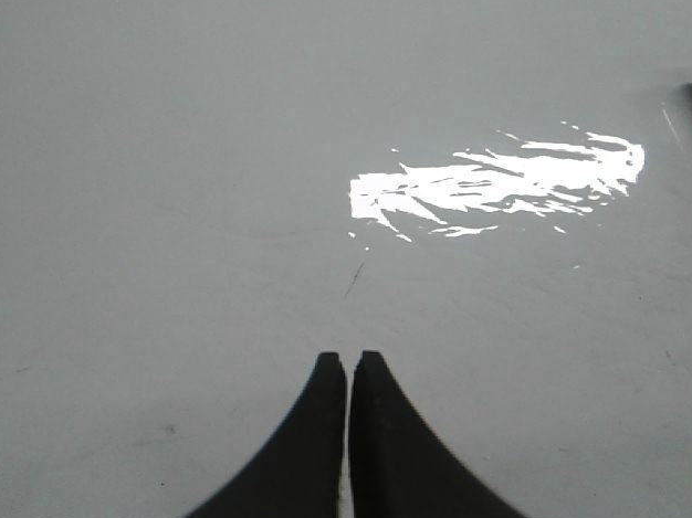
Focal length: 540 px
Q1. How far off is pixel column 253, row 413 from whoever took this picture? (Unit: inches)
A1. About 7.9 inches.

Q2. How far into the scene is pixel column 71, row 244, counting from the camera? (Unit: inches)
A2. That's 8.9 inches.

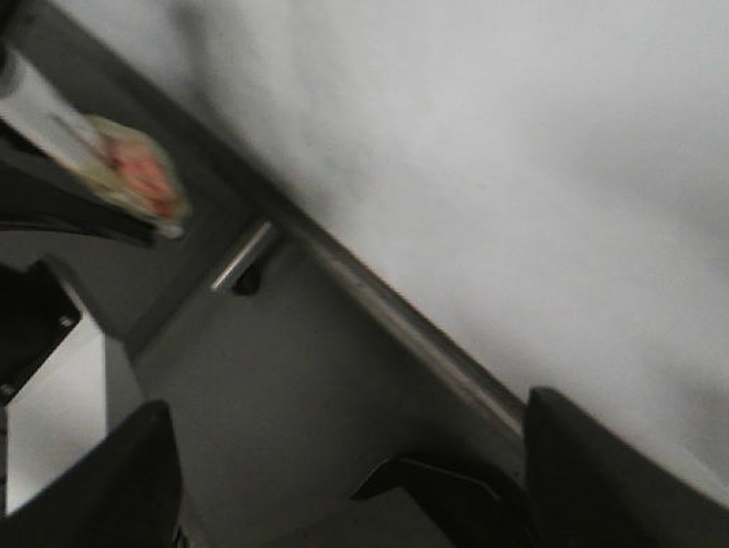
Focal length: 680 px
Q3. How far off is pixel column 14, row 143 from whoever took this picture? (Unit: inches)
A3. About 9.6 inches.

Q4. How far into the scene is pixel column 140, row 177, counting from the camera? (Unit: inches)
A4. That's 8.7 inches.

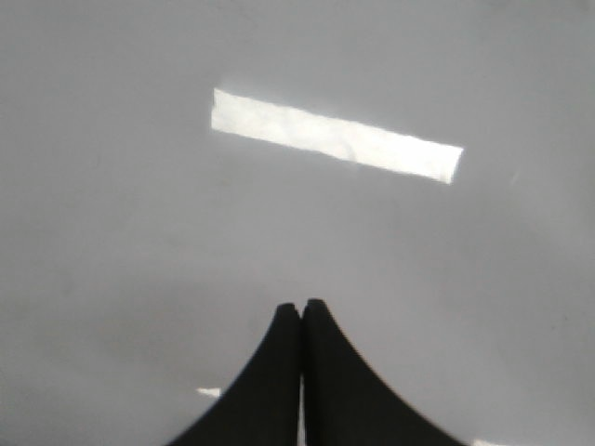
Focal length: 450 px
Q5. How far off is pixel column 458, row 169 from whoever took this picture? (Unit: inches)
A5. About 9.2 inches.

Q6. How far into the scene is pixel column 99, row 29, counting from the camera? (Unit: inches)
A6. That's 9.3 inches.

